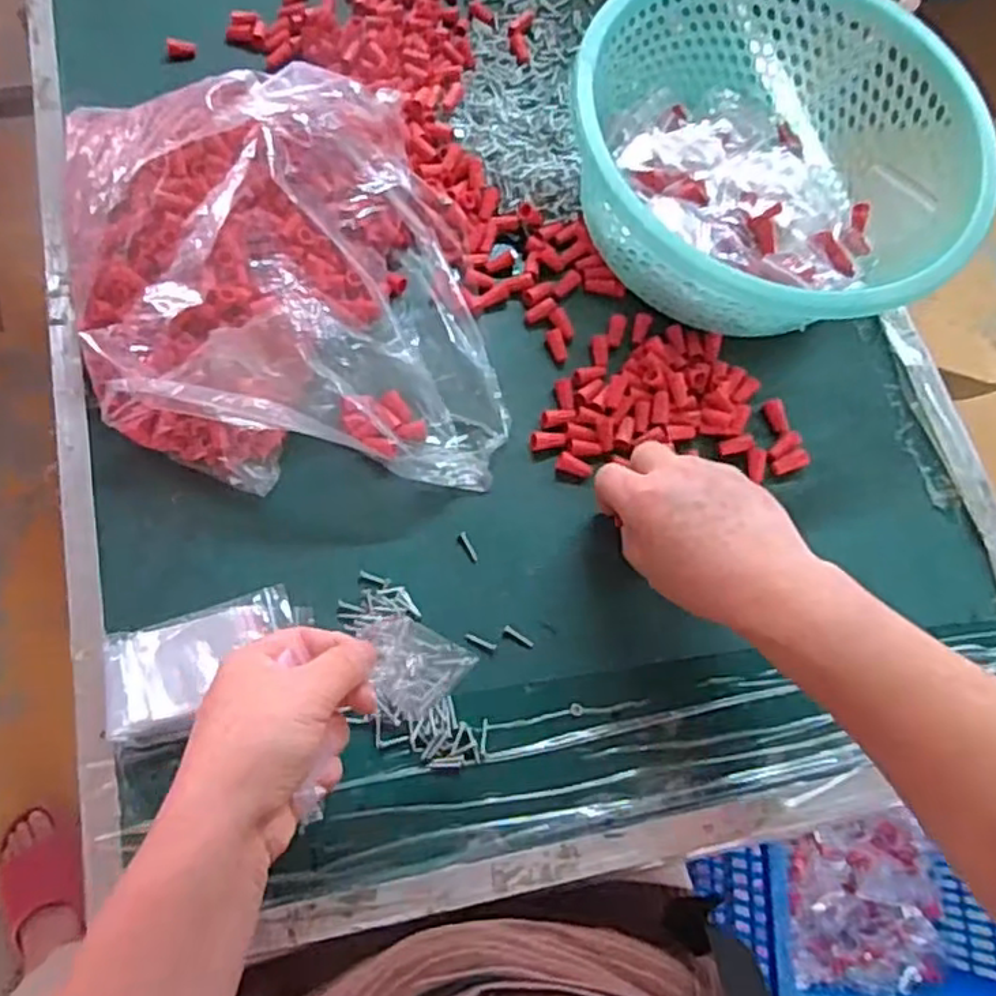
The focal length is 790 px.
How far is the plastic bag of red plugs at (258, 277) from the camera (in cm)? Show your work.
Opposite edges: (73, 316), (474, 319)
Physical size ≈ 26.4 cm
Size in pixels = √((474 − 73)² + (319 − 316)²) = 401 px
Distance from the camera = focal length × physical size ÷ size in pixels = 790 × 26.4 ÷ 401 = 52.0 cm
